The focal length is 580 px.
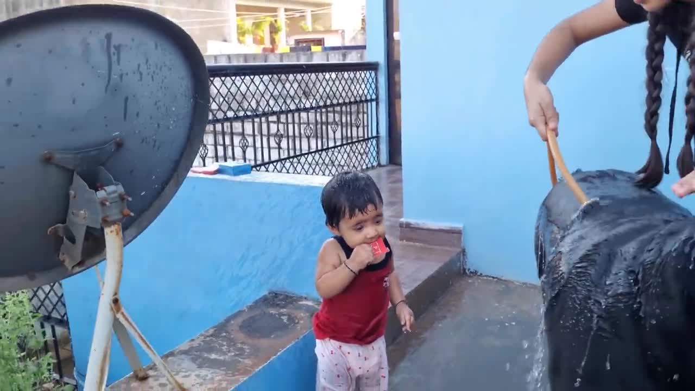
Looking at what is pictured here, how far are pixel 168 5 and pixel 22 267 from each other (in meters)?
23.9

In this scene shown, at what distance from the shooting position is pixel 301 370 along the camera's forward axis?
219 centimetres

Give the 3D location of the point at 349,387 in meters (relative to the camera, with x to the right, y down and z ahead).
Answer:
(0.01, 0.66, 2.00)

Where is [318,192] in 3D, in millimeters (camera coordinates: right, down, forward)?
(-125, -13, 2506)

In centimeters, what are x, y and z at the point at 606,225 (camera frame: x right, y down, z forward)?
(38, 4, 85)

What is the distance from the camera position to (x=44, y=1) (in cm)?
1317

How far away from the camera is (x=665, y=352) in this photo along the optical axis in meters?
0.72

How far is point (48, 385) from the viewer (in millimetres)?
3621

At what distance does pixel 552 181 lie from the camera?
52.3 inches

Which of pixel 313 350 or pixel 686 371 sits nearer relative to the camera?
pixel 686 371

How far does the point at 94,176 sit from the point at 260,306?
4.41ft

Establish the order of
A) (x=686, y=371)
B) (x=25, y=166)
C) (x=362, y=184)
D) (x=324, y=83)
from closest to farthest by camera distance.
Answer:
(x=686, y=371) → (x=25, y=166) → (x=362, y=184) → (x=324, y=83)

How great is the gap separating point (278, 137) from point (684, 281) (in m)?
4.83

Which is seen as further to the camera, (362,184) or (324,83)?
(324,83)

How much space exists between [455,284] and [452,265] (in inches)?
4.3

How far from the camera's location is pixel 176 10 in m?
23.6

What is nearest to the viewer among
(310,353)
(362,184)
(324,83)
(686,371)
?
(686,371)

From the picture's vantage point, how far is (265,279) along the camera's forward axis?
281cm

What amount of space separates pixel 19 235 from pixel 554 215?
3.76 ft

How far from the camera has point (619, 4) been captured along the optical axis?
4.26ft

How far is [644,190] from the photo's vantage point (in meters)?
1.03

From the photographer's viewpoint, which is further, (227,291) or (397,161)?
(397,161)

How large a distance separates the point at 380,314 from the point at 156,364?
0.74 metres
